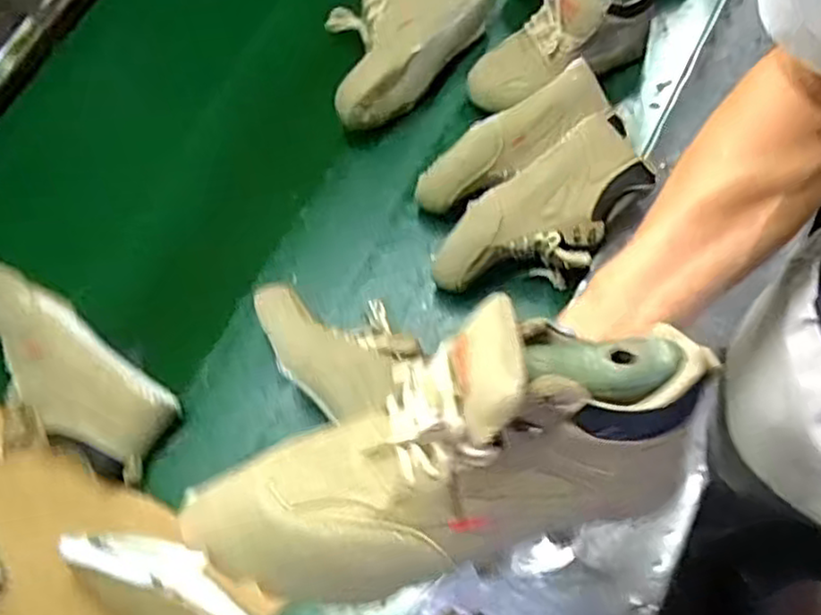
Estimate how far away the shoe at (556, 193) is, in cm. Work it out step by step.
Edges: (437, 288), (632, 145)
True size across the line of sight ~ 28.9 cm
Apparent size = sqrt((632 - 437)**2 + (288 - 145)**2) = 242 px
Focal length ~ 720 px
Distance from the camera = focal length * true size / apparent size = 720 * 28.9 / 242 = 86.0 cm
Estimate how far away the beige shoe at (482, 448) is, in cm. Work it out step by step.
Edges: (181, 529), (716, 357)
True size across the line of sight ~ 31.7 cm
Apparent size = sqrt((716 - 181)**2 + (529 - 357)**2) = 562 px
Distance from the camera = focal length * true size / apparent size = 720 * 31.7 / 562 = 40.6 cm
